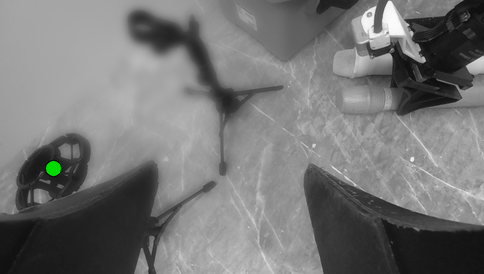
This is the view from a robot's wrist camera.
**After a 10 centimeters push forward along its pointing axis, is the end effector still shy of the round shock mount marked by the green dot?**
no

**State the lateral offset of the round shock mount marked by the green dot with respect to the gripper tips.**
19.2 centimeters to the left

